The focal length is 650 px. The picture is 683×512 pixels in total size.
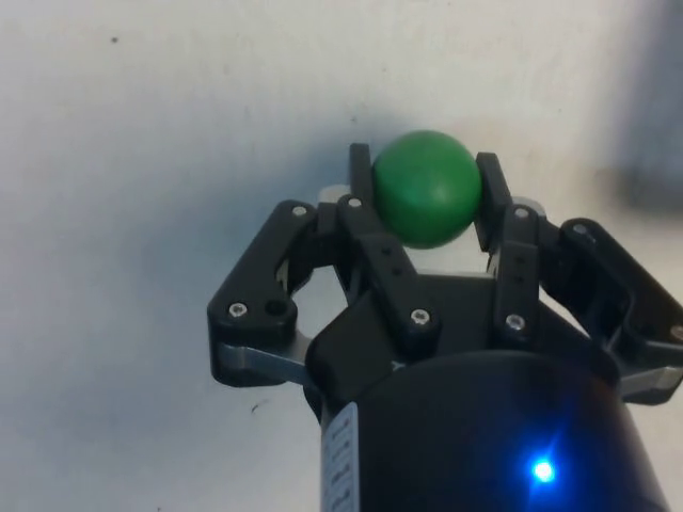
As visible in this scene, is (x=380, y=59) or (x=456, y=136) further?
(x=456, y=136)

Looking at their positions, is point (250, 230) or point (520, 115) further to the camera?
point (250, 230)

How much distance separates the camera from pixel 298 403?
381 mm

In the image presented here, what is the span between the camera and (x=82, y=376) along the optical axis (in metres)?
0.359

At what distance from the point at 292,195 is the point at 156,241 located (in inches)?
2.73

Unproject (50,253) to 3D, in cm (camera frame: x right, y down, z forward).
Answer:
(-13.8, -0.7, 30.8)

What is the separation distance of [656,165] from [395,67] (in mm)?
127

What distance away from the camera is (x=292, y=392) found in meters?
0.374

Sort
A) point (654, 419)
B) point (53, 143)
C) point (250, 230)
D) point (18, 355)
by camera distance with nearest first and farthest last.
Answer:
point (53, 143)
point (250, 230)
point (18, 355)
point (654, 419)

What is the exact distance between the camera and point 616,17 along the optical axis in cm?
25.0

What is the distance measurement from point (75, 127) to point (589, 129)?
21.6 cm

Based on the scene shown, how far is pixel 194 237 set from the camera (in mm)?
306

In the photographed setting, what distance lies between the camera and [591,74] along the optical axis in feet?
0.864

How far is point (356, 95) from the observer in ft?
0.871

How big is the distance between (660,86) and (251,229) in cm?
18.5

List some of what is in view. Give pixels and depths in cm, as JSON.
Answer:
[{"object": "ball", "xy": [427, 188], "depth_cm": 20.3}]

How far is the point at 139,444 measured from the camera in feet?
1.303

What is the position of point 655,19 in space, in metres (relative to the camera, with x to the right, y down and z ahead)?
(0.120, -0.095, 0.251)
